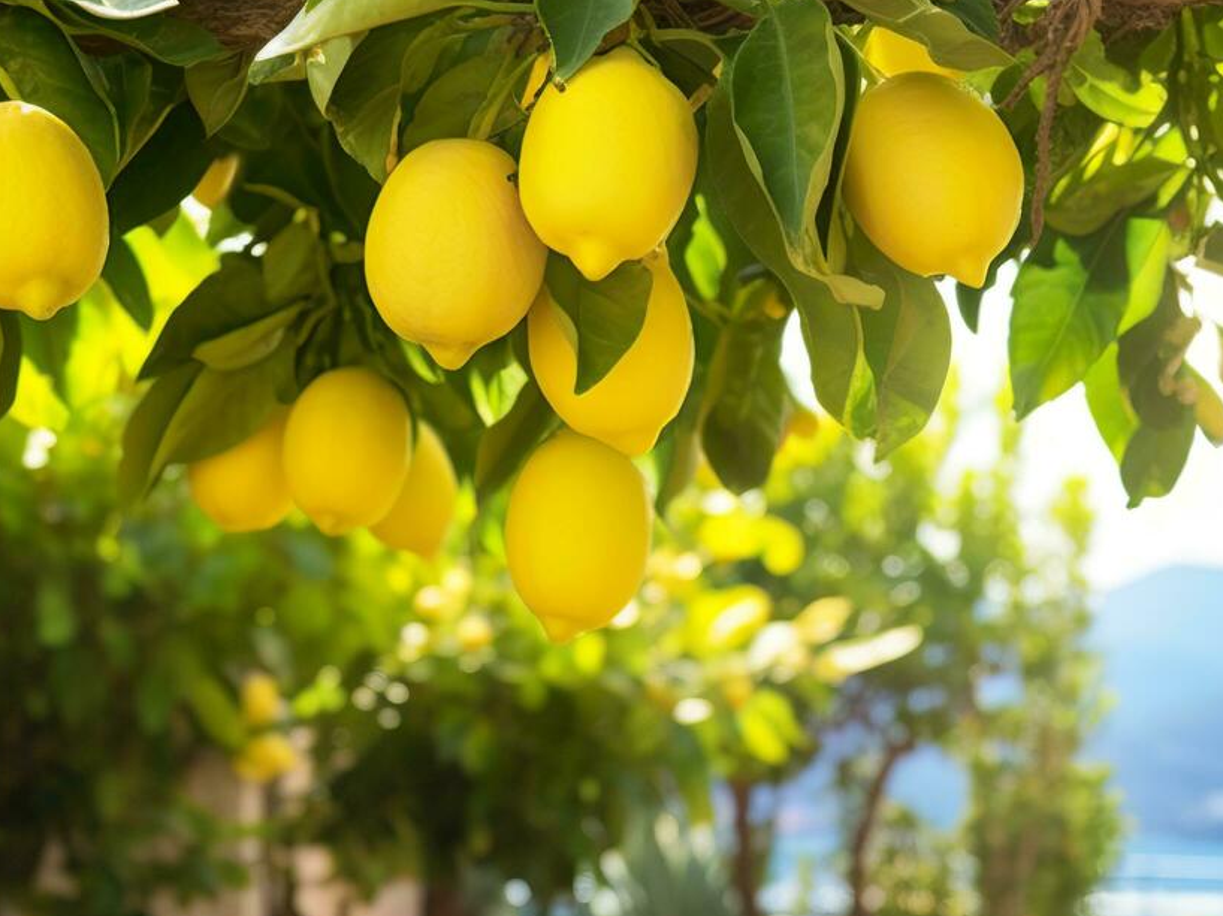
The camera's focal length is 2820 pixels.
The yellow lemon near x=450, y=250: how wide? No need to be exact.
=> 68 millimeters
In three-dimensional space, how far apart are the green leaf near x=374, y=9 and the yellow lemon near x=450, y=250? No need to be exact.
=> 94 millimeters
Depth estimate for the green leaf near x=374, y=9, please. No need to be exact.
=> 1043 millimeters
